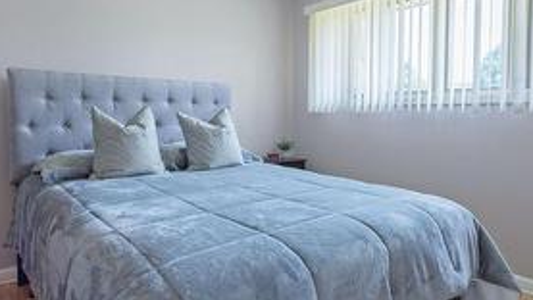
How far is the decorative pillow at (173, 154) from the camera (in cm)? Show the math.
Endpoints: (174, 142), (174, 170)
True span ≈ 19.6 cm
Span in pixels = 170 - 142 = 28 px
Focal length ≈ 380 px
Depth = focal length * true span / span in pixels = 380 * 19.6 / 28 = 266.0 cm
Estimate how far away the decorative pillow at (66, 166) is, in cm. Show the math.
Endpoints: (32, 171), (92, 160)
True span ≈ 35.4 cm
Span in pixels = sqrt((92 - 32)^2 + (171 - 160)^2) = 61 px
Depth = focal length * true span / span in pixels = 380 * 35.4 / 61 = 220.5 cm
